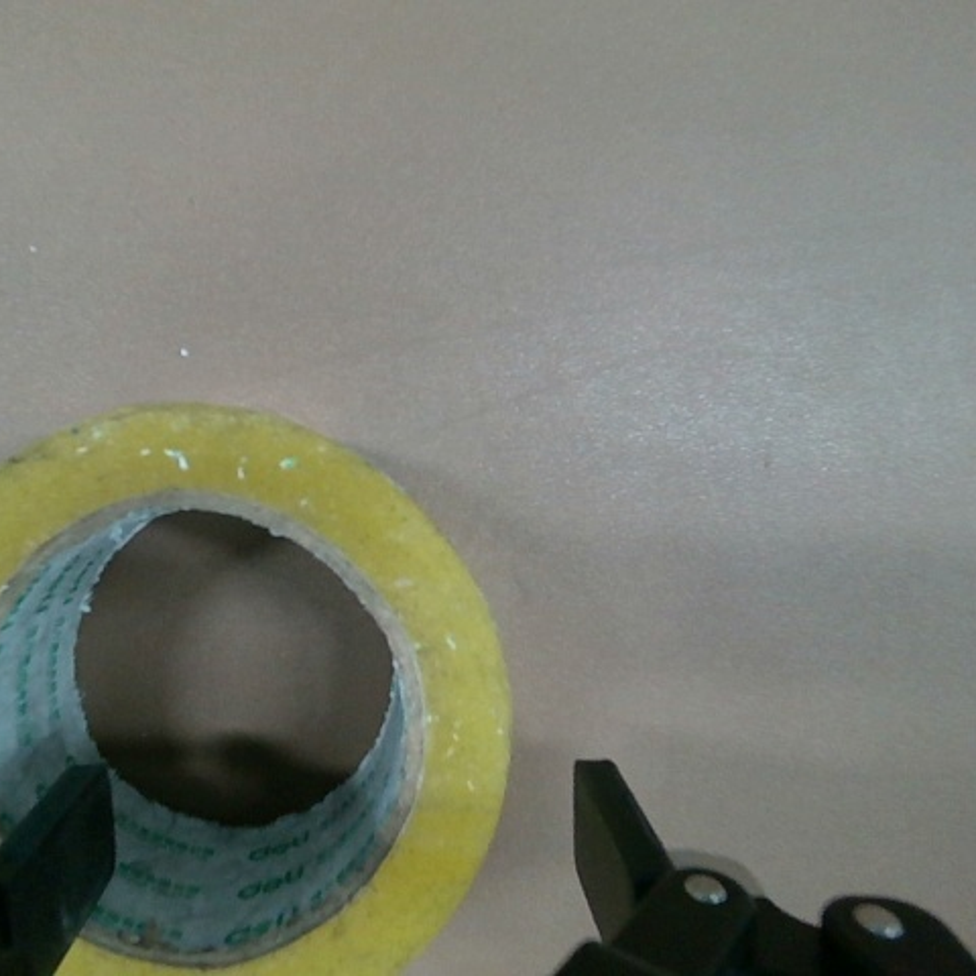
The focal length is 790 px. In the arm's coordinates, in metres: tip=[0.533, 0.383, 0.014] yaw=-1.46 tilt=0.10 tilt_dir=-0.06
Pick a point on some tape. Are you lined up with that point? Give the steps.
Tape: at (342, 885)
Going straight down, the gripper lands at: (346, 754)
Gap right in the image ≈ 0.001 m
Gap up in the image ≈ -0.011 m
Image right, in the arm's axes = (cos(yaw), sin(yaw)) = (cos(-1.46), sin(-1.46)) = (0.111, -0.994)
Image up, in the arm's axes = (-sin(yaw), cos(yaw)) = (0.994, 0.111)
Move = gap right · image right + gap up · image up = 0.001 · (0.111, -0.994) + (-0.011) · (0.994, 0.111) = (-0.011, -0.002) m
Target = tip + move = (0.533, 0.383) + (-0.011, -0.002) = (0.522, 0.381) m
Distance to move = √((-0.011)² + (-0.002)²) = 0.011 m
Lined up (within 0.02 m)? 0.011 < 0.02, so yes
